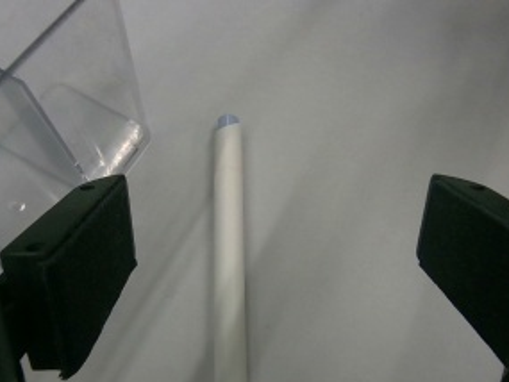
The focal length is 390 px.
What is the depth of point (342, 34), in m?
0.222
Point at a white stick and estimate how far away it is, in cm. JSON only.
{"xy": [229, 268], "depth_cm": 15.9}
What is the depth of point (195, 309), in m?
0.162
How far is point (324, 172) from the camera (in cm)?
19.0
